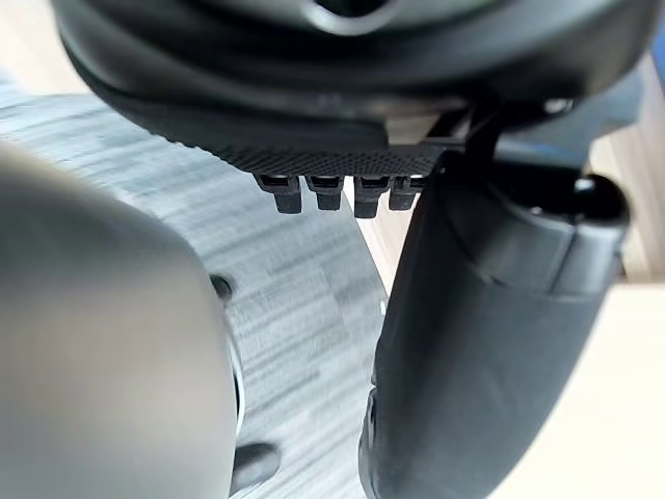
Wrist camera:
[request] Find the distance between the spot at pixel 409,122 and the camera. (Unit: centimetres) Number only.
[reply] 4.8
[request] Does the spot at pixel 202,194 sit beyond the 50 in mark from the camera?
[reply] No.
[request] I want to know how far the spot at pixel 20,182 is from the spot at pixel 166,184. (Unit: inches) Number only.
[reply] 18.0
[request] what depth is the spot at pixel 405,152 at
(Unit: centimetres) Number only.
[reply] 5.8
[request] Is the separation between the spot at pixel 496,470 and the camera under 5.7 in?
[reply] Yes.
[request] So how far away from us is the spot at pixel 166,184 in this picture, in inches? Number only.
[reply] 21.8
